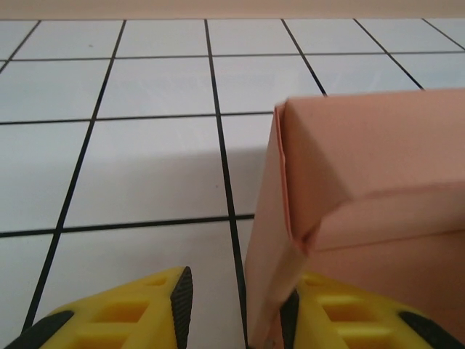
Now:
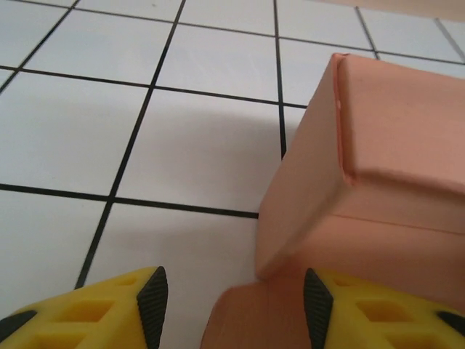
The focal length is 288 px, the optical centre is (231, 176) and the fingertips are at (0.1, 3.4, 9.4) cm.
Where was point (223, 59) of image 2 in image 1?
[160, 84]
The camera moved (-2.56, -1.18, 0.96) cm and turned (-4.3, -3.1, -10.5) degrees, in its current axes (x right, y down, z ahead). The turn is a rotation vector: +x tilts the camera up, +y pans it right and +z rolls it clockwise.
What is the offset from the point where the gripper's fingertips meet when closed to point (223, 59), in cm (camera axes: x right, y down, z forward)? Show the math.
Same point in image 1: (160, 84)
Lens distortion: small
With the camera's turn undone = (160, 84) rotated by (4.3, 3.1, 10.5) degrees = (195, 50)
Shift in x = 195 - 223 = -28 px
Pixels from centre = 195 - 231 = -36 px
Depth = (focal length * move right - pixels from centre * move ahead) / shift = (288 * (-2.56) - (-36) * 0.96) / (-28) = (-737.28 - (-34.56)) / (-28) = -702.72 / (-28) = 25.1 cm
Right of the camera = (x - centre x) * depth / focal length = (223 - 231) * 25.1 / 288 = -0.7 cm
Down from the camera = (y - centre y) * depth / focal length = (59 - 176) * 25.1 / 288 = -10.2 cm
From the fingertips = (right, down, depth) - fingertips = (-0.7, -10.2, 25.1) - (0.1, 3.4, 9.4) = (-0.8, -13.6, 15.7) cm
If I closed now, would that point be between the fingertips? no
